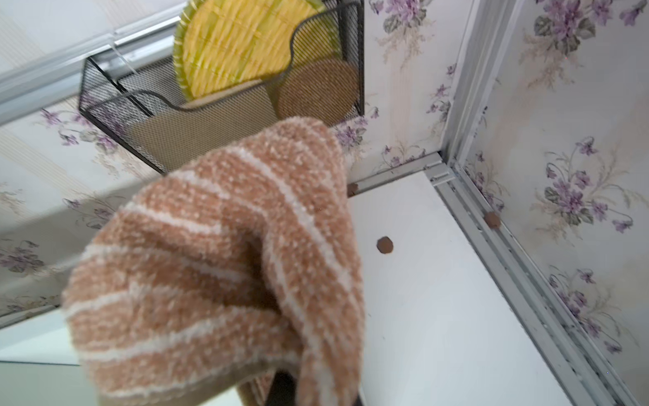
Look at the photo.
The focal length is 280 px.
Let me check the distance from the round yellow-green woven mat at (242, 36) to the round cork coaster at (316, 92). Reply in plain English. 3.7 inches
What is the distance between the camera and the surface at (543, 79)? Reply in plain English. The depth is 15.2 inches.
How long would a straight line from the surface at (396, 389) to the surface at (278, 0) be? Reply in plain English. roughly 19.3 inches
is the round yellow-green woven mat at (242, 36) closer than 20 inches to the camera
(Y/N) Y
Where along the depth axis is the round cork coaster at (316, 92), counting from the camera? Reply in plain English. It's about 12.2 inches away.
